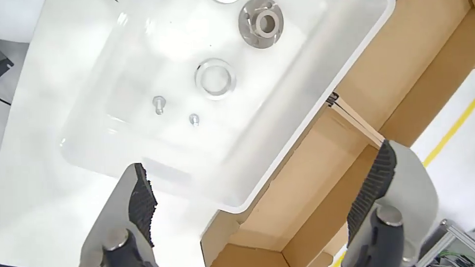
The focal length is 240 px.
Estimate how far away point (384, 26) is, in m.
0.342
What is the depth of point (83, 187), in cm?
30.5
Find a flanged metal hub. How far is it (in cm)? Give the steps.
Pixel: (261, 23)
Opposite edges: (238, 22), (283, 22)
Apparent size = 283 - 238 = 45 px
Actual size ≈ 5.2 cm
Distance from the camera = focal length · actual size / apparent size = 240 · 5.2 / 45 = 27.7 cm
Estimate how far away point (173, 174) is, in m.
0.268
